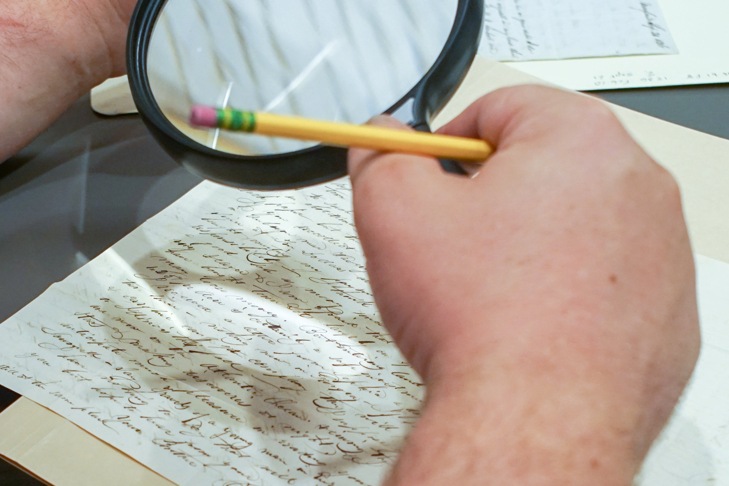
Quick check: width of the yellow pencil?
~0.8 centimetres
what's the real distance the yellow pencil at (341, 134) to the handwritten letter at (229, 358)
~11.8 centimetres
